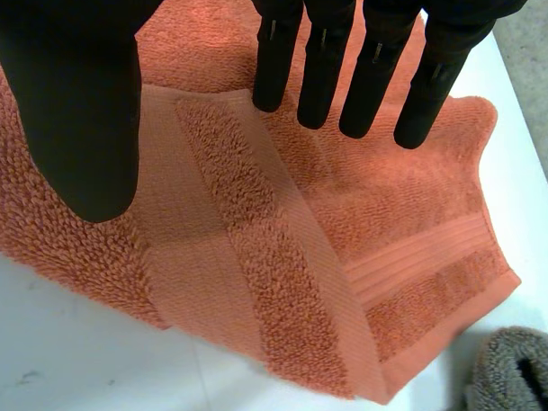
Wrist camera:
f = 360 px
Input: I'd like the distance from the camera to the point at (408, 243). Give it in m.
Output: 0.237 m
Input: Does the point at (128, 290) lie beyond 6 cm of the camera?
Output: yes
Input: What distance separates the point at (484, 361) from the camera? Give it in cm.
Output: 20.0 cm
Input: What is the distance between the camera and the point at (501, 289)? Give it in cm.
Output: 29.6 cm
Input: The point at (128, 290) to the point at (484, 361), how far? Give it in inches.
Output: 7.7 in
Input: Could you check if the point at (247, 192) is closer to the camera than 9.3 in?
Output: yes
